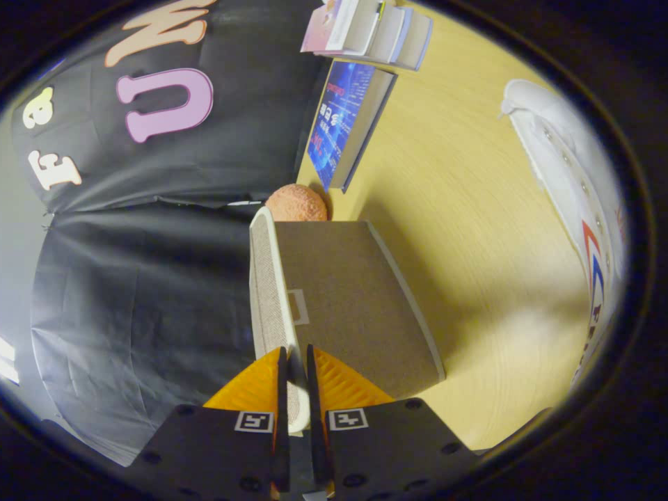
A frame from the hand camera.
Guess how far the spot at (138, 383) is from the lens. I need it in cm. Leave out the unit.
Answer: 39.1
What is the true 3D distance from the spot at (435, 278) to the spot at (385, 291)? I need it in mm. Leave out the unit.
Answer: 58
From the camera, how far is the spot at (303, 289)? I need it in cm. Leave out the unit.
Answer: 20.8
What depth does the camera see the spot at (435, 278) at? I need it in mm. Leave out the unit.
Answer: 229
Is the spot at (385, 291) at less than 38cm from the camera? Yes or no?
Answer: yes
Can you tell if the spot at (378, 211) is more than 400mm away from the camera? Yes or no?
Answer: no
